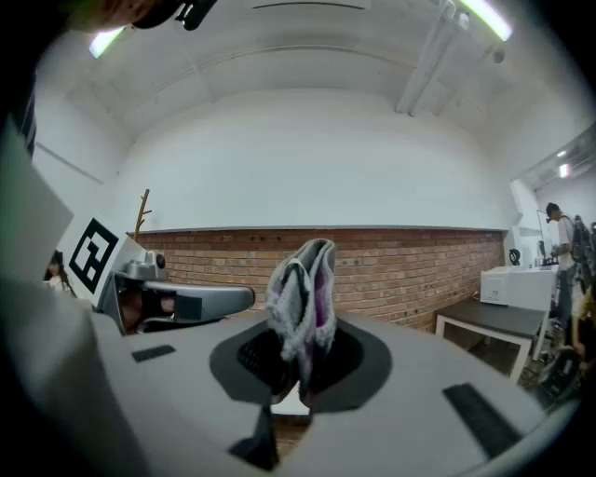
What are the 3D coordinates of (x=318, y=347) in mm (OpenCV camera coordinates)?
(11, 65, 71)

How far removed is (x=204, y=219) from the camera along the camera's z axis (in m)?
0.871

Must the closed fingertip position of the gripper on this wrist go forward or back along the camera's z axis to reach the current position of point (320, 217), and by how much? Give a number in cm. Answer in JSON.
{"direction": "forward", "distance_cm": 73.4}

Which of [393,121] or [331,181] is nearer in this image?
[331,181]

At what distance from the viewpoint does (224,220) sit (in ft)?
2.830

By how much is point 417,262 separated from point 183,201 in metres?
1.877

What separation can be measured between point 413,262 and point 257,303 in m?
1.179

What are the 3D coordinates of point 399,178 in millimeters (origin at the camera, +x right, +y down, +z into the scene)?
(748, -451, 881)

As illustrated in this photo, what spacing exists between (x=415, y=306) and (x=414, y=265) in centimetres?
32.3

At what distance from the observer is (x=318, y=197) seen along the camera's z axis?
86.4 cm

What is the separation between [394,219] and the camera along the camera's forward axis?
821mm

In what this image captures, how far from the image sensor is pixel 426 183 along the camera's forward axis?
86.9cm

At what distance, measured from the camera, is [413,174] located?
0.887 m

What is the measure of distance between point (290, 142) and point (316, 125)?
0.299m

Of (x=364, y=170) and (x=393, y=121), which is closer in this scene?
(x=364, y=170)

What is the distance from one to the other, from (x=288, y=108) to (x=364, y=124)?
28.12 inches

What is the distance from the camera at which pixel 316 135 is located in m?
0.965

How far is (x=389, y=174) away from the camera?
888 millimetres

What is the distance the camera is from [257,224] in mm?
848

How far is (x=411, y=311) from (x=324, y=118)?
5.655 feet

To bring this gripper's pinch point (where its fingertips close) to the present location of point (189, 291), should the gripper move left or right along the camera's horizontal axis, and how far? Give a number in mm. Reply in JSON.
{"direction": "left", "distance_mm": 82}

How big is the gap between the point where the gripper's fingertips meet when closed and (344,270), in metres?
0.875

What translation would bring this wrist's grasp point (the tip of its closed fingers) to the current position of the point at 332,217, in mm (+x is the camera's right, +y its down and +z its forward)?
(206, -180, 732)

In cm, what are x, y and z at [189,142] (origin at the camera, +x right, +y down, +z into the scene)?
(-107.0, -93.2, 99.3)

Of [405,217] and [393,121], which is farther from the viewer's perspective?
[393,121]
